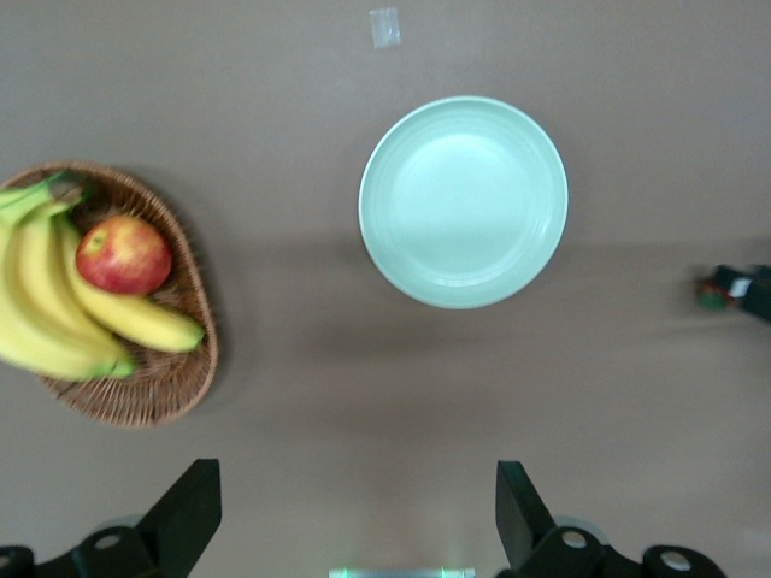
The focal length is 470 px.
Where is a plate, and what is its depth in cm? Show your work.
Pixel: (464, 192)
Edges: (463, 96), (463, 307)
Apparent size = 307 - 96 = 211 px
Real size ~ 19.7 cm
Depth = focal length * real size / apparent size = 470 * 19.7 / 211 = 43.9 cm
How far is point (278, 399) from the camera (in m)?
0.529
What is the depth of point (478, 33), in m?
0.416
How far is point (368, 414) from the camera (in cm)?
53.5
